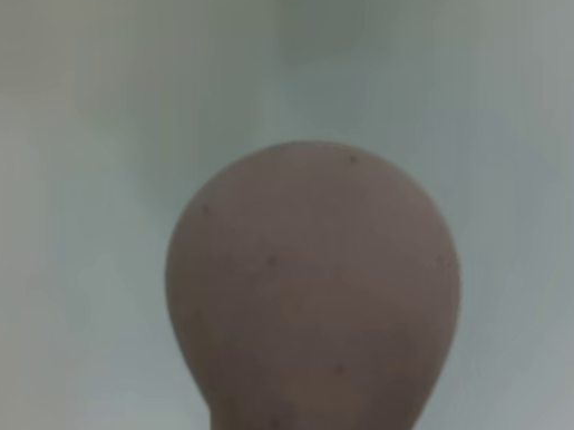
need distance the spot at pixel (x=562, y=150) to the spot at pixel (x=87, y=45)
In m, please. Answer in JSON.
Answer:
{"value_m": 0.177}
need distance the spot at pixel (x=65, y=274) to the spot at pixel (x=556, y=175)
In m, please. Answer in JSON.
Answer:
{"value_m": 0.186}
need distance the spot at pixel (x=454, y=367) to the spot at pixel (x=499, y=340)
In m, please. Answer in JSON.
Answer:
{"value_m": 0.020}
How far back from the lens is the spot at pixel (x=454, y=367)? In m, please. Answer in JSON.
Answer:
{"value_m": 0.255}
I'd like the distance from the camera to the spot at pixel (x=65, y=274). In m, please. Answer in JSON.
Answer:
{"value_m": 0.259}
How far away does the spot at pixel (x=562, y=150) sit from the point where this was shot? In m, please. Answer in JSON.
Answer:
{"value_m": 0.249}
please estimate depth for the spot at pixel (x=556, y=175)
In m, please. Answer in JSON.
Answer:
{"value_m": 0.250}
